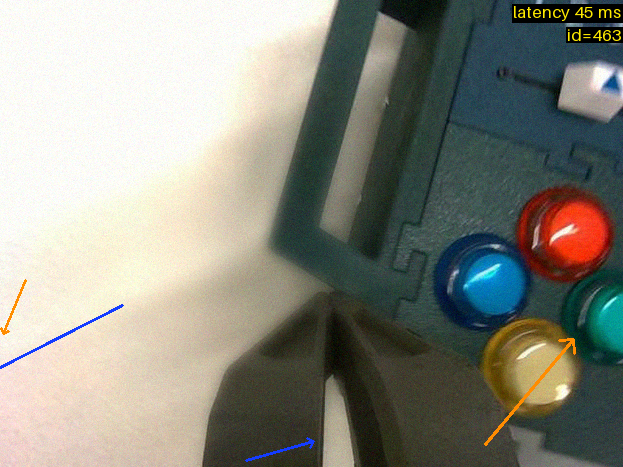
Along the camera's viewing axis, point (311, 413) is 70mm out.
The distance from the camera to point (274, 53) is 231mm.
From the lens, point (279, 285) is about 227mm away.
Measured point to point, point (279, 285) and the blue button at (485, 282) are 107mm apart.
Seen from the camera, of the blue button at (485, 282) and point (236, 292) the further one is point (236, 292).
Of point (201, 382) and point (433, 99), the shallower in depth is point (433, 99).
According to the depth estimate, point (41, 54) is 217mm from the camera.
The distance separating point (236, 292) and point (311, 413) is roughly 160mm.
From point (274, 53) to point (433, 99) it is 103mm.
